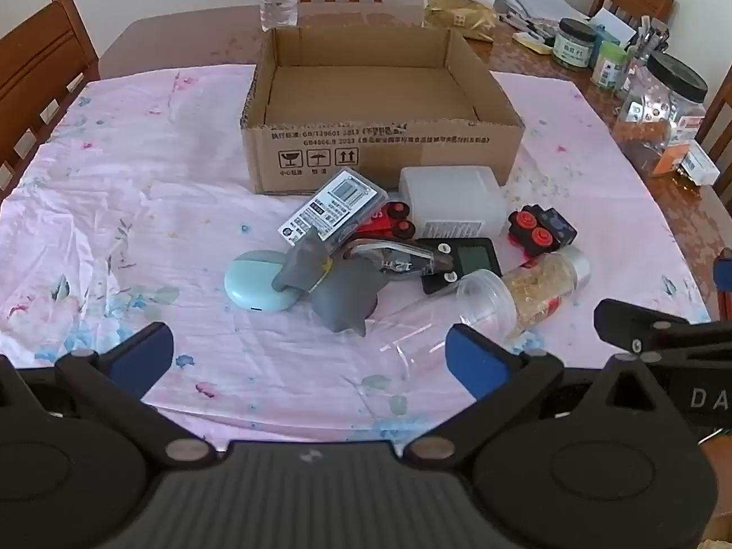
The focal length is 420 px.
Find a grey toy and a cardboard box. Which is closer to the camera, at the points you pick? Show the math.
Grey toy: at (344, 287), depth ≈ 27.6 cm
Cardboard box: at (375, 100), depth ≈ 47.6 cm
Compare the depths: 27.6 < 47.6
Closer: grey toy
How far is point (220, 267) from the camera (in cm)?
33.7
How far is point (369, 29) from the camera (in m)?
0.500
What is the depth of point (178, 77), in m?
0.548
